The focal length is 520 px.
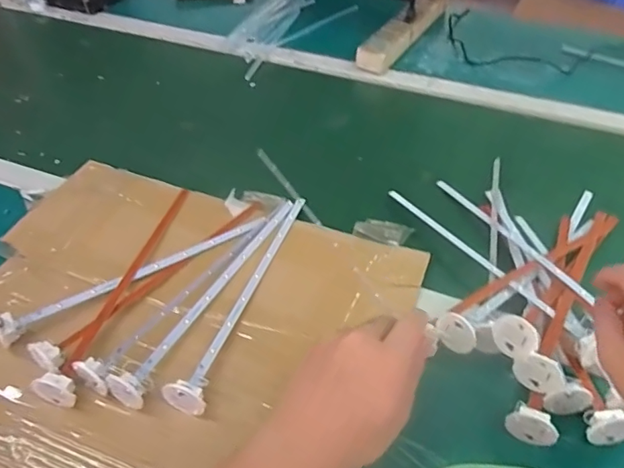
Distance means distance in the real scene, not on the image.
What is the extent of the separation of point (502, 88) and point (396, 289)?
468mm

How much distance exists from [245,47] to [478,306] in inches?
26.15

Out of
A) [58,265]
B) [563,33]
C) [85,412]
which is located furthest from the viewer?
[563,33]

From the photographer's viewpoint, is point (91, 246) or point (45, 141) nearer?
point (91, 246)

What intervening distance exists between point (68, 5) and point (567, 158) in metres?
1.026

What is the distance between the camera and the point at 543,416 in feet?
1.375

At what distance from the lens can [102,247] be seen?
1.929 feet

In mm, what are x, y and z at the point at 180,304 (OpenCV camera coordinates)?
(-132, 71, 520)

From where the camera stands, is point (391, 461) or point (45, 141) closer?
point (391, 461)

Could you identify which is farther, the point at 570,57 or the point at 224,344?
the point at 570,57

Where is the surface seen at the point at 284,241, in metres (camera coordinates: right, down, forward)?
(-0.031, 0.009, 0.589)

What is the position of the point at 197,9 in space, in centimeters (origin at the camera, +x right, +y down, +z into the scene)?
(-24.7, -48.5, 111.4)

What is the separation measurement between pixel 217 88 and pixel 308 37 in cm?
25.0

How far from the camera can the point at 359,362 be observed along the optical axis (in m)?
0.339

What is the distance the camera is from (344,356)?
34.3cm

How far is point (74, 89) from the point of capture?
0.870m

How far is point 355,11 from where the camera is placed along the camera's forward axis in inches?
41.72

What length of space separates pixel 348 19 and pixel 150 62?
40.4cm

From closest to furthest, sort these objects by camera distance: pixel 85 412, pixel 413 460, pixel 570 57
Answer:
1. pixel 413 460
2. pixel 85 412
3. pixel 570 57

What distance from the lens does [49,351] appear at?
1.529 ft

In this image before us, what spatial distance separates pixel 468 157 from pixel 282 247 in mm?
313

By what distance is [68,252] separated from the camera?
58.0 centimetres

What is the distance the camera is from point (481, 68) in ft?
2.884
